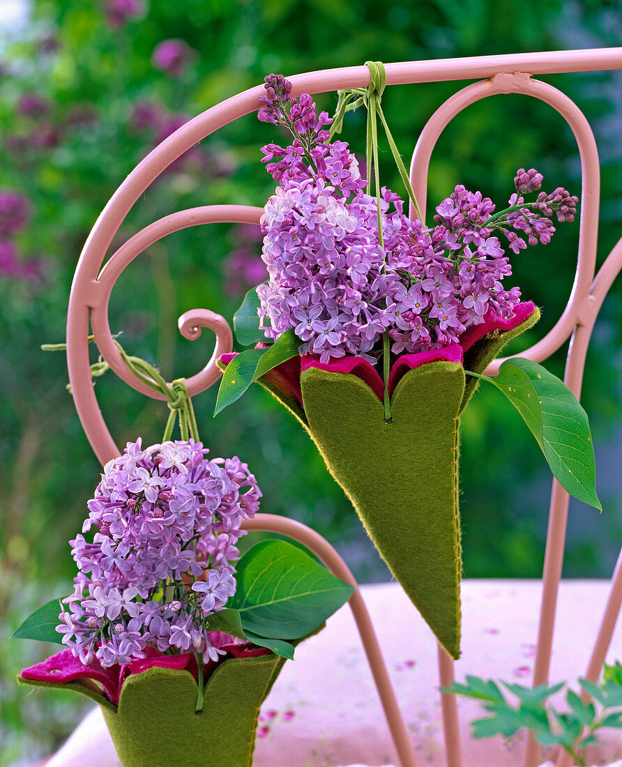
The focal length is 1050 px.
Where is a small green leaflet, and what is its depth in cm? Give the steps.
Pixel: (553, 424)
Endpoints: (513, 358), (600, 508)
Size in pixels = √((600 - 513)² + (508 - 358)²) = 173 px
Physical size ≈ 8.8 cm
Depth = focal length · physical size / size in pixels = 1050 · 8.8 / 173 = 53.4 cm
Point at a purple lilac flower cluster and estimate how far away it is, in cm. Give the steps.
Pixel: (369, 270)
Endpoints: (263, 215), (519, 291)
Size in pixels = √((519 - 263)² + (291 - 215)²) = 267 px
Physical size ≈ 12.9 cm
Depth = focal length · physical size / size in pixels = 1050 · 12.9 / 267 = 50.7 cm
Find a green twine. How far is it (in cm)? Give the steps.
Pixel: (371, 156)
Endpoints: (368, 61), (390, 420)
Size in pixels = √((390 - 368)² + (420 - 61)²) = 360 px
Physical size ≈ 19.0 cm
Depth = focal length · physical size / size in pixels = 1050 · 19.0 / 360 = 55.4 cm
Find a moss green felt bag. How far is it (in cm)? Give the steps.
Pixel: (404, 467)
Endpoints: (404, 375), (450, 654)
Size in pixels = √((450 - 404)² + (654 - 375)²) = 283 px
Physical size ≈ 14.6 cm
Depth = focal length · physical size / size in pixels = 1050 · 14.6 / 283 = 54.2 cm
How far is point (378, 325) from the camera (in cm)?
50.6
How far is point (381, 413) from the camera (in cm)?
52.7
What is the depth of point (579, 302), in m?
0.654
